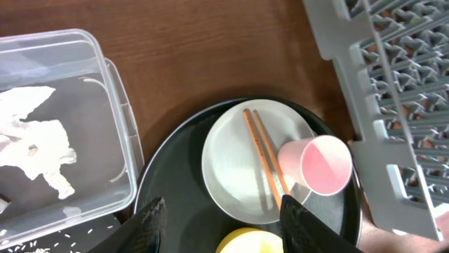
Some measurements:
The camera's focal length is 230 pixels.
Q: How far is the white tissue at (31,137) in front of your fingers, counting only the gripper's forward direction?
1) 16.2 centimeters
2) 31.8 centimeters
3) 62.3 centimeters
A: 1
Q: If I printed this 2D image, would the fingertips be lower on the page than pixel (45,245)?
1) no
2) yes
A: 1
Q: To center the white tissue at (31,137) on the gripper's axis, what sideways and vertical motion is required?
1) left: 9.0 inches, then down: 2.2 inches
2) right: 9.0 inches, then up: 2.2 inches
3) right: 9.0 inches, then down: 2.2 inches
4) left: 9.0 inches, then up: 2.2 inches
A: 1
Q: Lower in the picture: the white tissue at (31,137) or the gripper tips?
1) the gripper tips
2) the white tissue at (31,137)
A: 1
